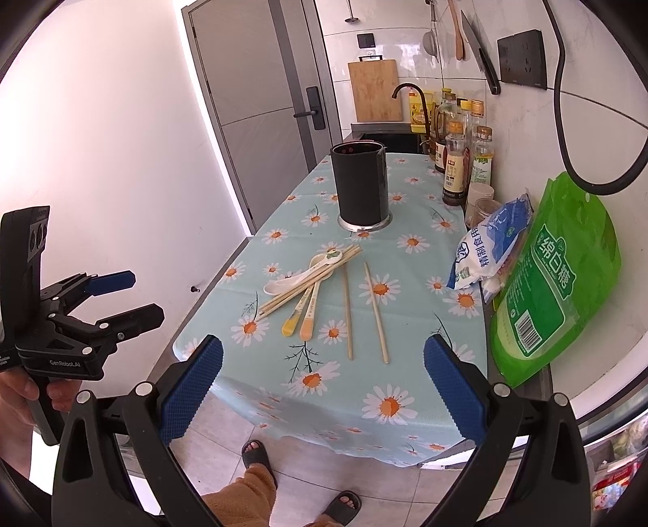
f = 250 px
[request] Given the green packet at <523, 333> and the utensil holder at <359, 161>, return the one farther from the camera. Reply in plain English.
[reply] When the green packet at <523, 333> and the utensil holder at <359, 161> are compared by camera distance, the farther is the utensil holder.
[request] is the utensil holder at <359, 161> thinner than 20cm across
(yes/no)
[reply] Yes.
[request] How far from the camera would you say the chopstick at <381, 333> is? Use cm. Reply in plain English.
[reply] The chopstick at <381, 333> appears at a camera distance of 31.6cm.
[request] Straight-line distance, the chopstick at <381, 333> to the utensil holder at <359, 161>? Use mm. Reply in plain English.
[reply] Measured point to point, the chopstick at <381, 333> and the utensil holder at <359, 161> are 291mm apart.
